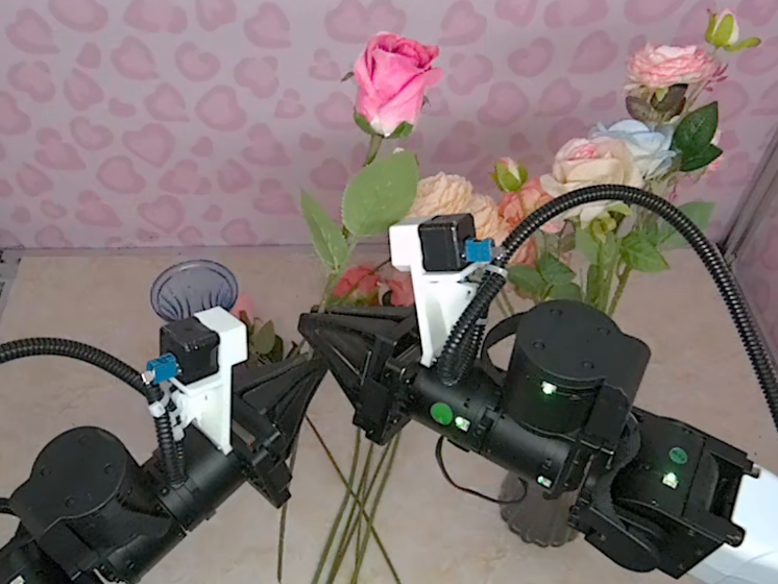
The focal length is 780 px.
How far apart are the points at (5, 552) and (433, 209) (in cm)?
41.6
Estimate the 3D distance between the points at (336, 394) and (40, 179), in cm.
54.7
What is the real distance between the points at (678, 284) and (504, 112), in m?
0.400
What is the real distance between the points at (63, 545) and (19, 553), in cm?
7.5
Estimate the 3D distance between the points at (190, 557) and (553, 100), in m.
0.767
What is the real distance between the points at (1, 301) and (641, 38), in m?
0.984
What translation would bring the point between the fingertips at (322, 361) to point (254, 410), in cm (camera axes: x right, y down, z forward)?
-4.6, 3.0, -5.8
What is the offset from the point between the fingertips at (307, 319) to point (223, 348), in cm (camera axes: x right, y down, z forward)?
-5.1, 1.8, -8.0
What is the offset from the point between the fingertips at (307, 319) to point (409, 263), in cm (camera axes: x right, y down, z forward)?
6.5, -3.5, -8.0
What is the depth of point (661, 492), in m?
0.439
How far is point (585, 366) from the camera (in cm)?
41.0
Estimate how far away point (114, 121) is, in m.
1.098
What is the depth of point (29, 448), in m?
1.022
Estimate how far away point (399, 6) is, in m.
0.973
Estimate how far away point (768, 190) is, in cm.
115.8
